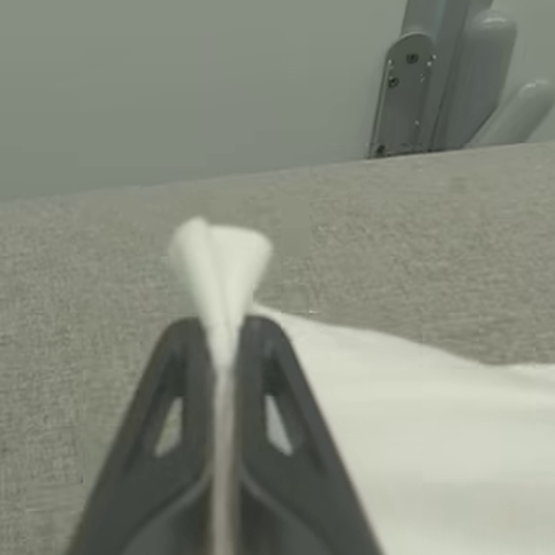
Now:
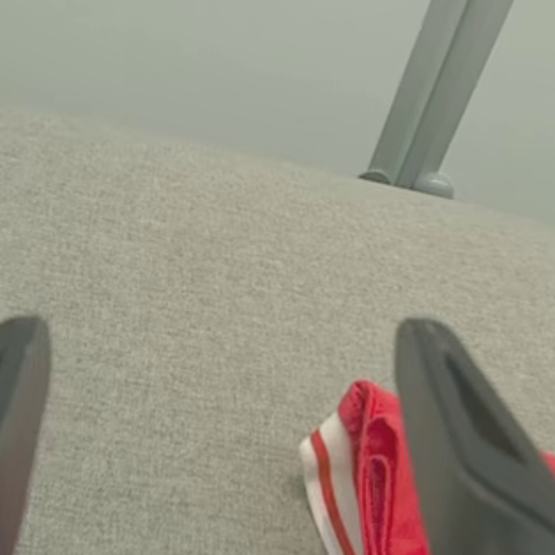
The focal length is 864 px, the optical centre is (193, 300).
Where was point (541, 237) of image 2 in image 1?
out of view
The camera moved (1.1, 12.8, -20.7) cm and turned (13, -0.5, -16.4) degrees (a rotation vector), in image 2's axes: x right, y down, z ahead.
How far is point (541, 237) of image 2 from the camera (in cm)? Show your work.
Same point in image 1: out of view, so can't triangulate
Estimated depth ≈ 46.8 cm
